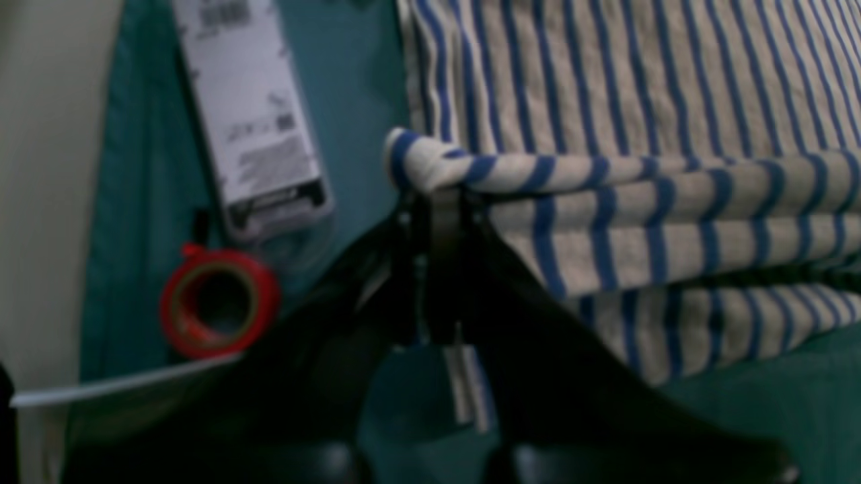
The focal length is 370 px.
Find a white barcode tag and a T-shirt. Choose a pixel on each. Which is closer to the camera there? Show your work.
White barcode tag: pixel (253, 122), depth: about 17.5 cm
T-shirt: pixel (639, 134), depth: about 20.1 cm
Comparison: 17.5 < 20.1
Closer to the camera: white barcode tag
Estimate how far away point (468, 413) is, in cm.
17.5
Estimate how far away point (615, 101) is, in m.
0.20
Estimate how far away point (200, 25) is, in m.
0.18
